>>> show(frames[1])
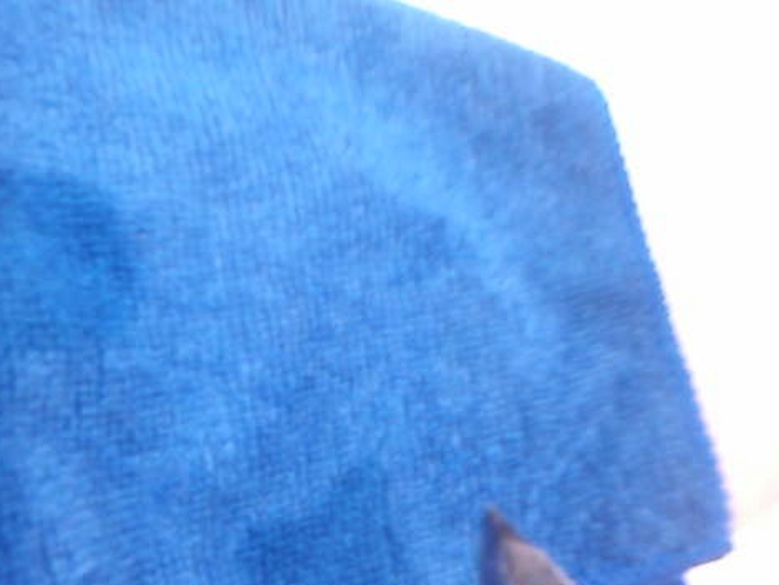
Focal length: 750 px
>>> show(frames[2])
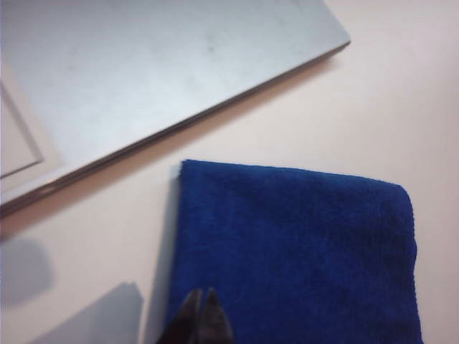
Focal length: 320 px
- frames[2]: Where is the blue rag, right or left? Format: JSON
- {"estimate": "right"}
